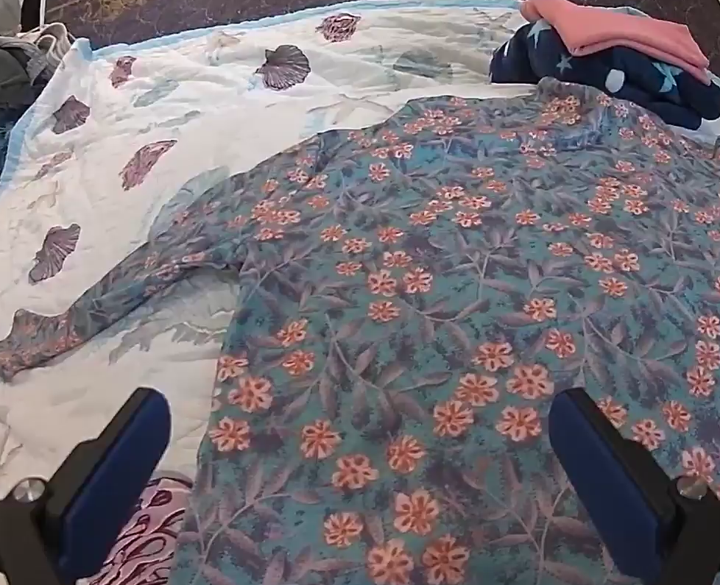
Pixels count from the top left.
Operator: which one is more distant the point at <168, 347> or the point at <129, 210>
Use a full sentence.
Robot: In terms of distance to the camera, between the point at <168, 347> and the point at <129, 210> the larger belongs to the point at <129, 210>.
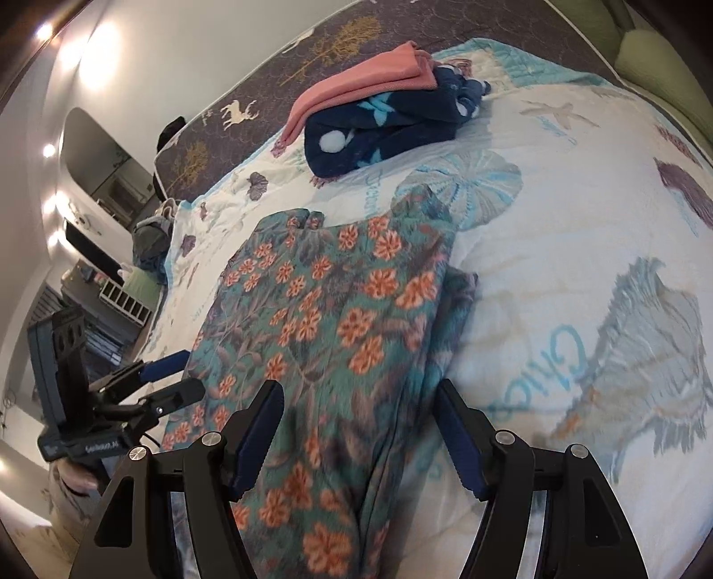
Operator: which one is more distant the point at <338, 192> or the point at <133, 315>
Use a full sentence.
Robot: In terms of distance to the camera, between the point at <338, 192> and the point at <133, 315> the larger belongs to the point at <133, 315>.
